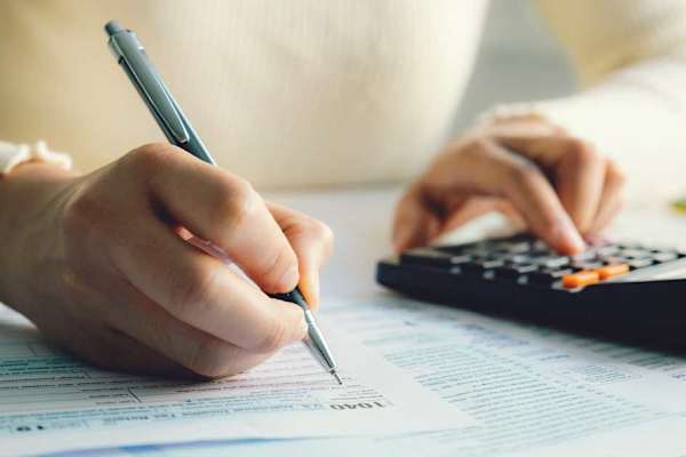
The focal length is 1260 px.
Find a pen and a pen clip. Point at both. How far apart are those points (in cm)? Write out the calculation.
Pen: pixel (194, 147), depth ≈ 39.6 cm
Pen clip: pixel (149, 85), depth ≈ 40.1 cm
Gap across the image ≈ 2.5 cm
Depth gap = 40.1 - 39.6 = 0.5 cm
Total distance = √(gap across the image² + depth gap²) = √(2.5² + 0.5²) = 2.5 cm
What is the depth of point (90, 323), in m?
0.39
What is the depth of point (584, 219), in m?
0.55
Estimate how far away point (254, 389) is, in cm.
37.8
